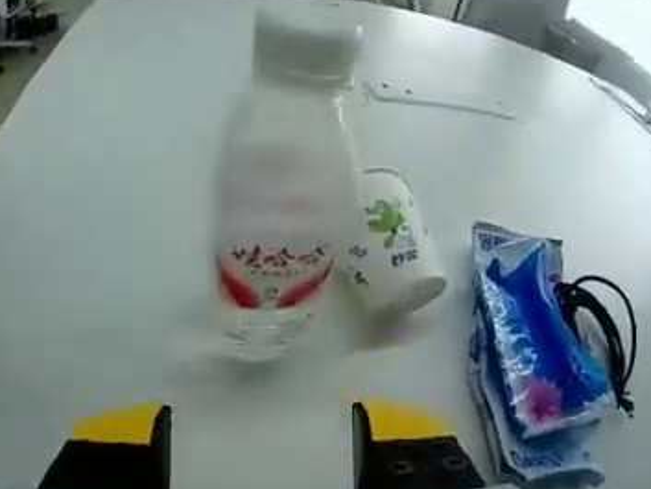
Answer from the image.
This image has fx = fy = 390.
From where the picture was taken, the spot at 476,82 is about 64.6cm away.
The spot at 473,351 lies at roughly 24.4cm from the camera.
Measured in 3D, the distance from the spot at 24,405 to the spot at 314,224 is 18.6cm.
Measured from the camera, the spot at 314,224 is 13.5cm away.
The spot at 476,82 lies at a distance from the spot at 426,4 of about 368.4cm.
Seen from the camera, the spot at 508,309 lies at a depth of 24.6cm.
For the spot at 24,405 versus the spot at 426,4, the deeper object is the spot at 426,4.
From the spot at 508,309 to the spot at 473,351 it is 3.8cm.
